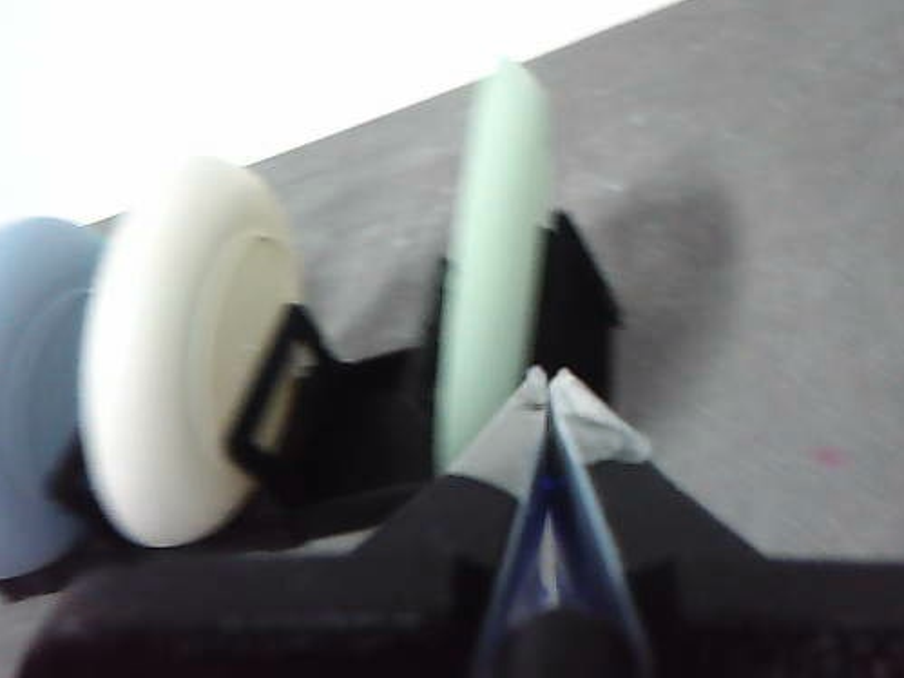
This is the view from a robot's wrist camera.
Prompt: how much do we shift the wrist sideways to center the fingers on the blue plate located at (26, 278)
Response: 10.9 inches left

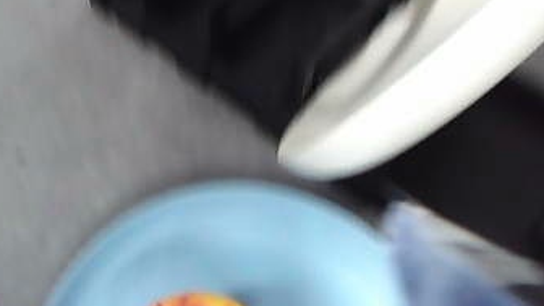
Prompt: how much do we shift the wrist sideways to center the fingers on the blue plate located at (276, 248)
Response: 2.2 inches right

